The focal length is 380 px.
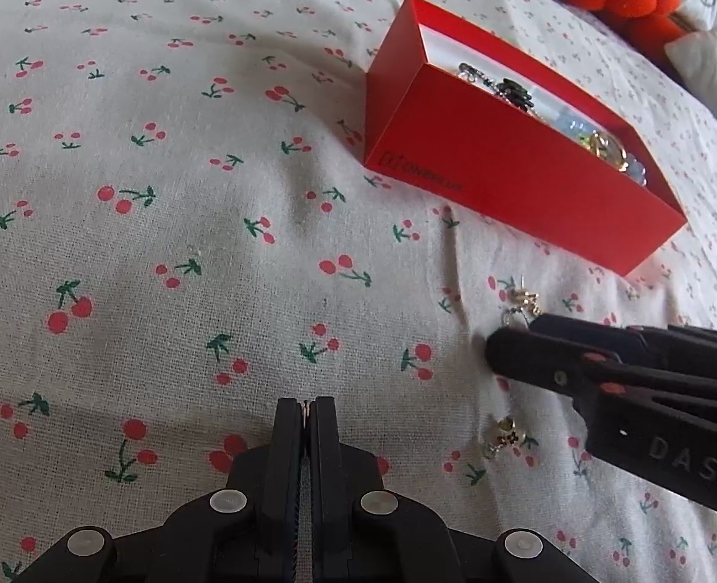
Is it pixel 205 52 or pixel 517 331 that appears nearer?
pixel 517 331

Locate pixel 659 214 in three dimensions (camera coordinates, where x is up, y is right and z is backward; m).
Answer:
(0.040, 0.166, -0.206)

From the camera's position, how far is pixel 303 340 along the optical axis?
0.136 meters

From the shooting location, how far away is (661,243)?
22.3 cm

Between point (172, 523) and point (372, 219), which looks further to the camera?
point (372, 219)

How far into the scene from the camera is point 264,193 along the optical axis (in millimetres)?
160

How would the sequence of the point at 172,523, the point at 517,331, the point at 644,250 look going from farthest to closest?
1. the point at 644,250
2. the point at 517,331
3. the point at 172,523

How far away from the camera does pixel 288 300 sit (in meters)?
0.141

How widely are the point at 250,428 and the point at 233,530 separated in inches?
1.87

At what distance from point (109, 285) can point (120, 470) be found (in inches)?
2.14

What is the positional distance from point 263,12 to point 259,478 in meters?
0.270

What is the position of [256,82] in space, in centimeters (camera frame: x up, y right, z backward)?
(9.8, -4.6, -19.2)

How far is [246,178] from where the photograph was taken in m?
0.160

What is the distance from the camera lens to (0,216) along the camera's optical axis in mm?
113

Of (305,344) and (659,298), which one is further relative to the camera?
(659,298)

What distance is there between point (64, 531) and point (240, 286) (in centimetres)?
8.8

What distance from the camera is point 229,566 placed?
0.062 meters

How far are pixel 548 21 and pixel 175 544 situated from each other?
0.585m

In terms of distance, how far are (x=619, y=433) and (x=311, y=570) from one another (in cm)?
8.3

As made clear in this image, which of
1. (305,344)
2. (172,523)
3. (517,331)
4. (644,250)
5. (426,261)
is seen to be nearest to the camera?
(172,523)

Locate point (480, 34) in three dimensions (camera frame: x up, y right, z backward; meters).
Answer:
(0.146, 0.073, -0.224)

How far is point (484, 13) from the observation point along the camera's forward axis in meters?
0.383

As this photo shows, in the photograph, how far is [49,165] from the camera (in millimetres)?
129
